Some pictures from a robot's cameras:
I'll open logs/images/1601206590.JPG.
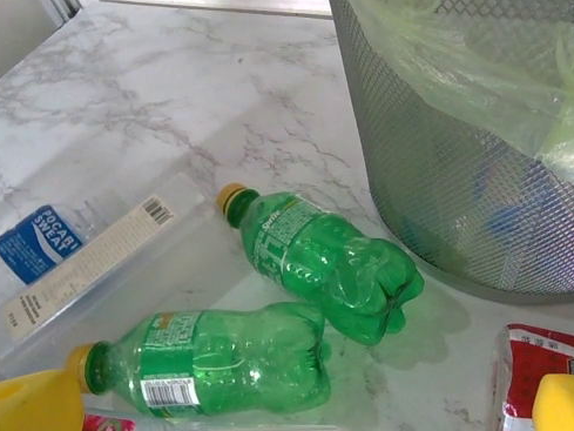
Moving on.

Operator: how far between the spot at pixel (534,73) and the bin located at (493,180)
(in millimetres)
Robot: 67 mm
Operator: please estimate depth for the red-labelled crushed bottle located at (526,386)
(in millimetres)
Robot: 205 mm
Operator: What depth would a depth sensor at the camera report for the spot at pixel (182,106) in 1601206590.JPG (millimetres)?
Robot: 493 mm
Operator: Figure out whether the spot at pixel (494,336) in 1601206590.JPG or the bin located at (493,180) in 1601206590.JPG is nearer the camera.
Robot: the bin located at (493,180) in 1601206590.JPG
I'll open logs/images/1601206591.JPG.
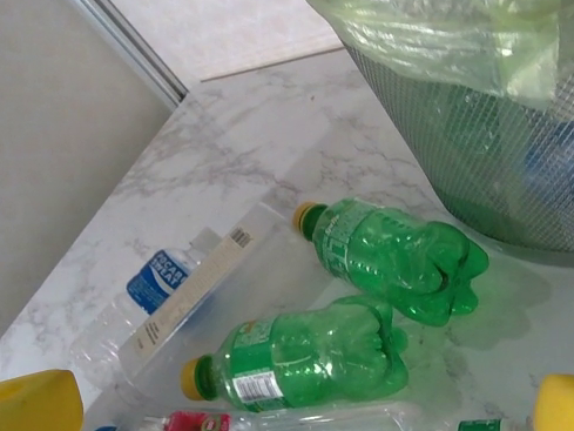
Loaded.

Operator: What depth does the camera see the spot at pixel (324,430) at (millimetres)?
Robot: 231 mm
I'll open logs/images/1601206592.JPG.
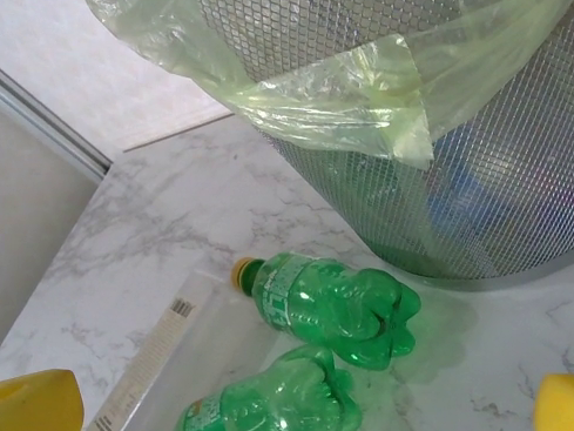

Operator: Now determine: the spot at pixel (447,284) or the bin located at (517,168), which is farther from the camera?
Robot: the spot at pixel (447,284)
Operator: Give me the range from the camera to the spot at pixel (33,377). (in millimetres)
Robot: 87 mm
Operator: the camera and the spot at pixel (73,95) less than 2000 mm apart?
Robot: yes
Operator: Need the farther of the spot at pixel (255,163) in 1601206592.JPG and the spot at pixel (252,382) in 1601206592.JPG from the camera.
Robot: the spot at pixel (255,163) in 1601206592.JPG
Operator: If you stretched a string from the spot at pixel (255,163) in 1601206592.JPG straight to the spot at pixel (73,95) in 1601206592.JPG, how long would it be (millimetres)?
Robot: 383 mm
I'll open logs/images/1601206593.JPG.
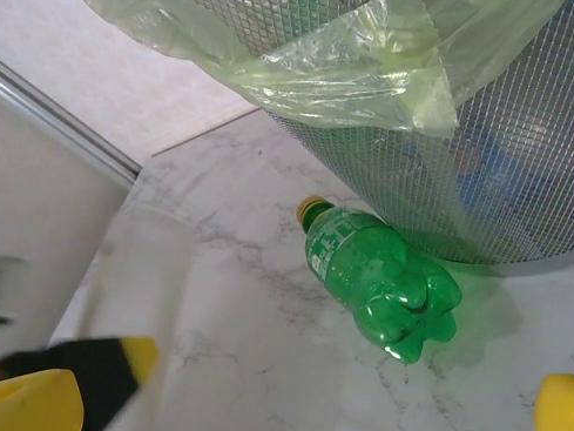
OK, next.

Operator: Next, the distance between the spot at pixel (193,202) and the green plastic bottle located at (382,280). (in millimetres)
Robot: 398 mm
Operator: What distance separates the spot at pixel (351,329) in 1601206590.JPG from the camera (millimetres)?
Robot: 263 mm
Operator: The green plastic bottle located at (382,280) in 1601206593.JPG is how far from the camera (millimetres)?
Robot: 263 mm
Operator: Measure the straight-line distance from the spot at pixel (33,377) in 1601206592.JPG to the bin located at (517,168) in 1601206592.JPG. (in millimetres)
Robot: 198 mm
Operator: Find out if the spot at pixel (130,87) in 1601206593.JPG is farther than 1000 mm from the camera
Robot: no
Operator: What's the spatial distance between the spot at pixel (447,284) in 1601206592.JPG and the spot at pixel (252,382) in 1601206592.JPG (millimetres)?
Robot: 141 mm
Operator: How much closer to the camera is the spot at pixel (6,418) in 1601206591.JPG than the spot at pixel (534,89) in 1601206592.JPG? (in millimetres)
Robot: 96 mm
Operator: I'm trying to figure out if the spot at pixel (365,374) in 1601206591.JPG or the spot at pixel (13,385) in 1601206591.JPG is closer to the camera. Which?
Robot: the spot at pixel (13,385) in 1601206591.JPG
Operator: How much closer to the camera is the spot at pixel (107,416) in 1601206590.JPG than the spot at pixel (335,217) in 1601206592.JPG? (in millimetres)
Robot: 165 mm
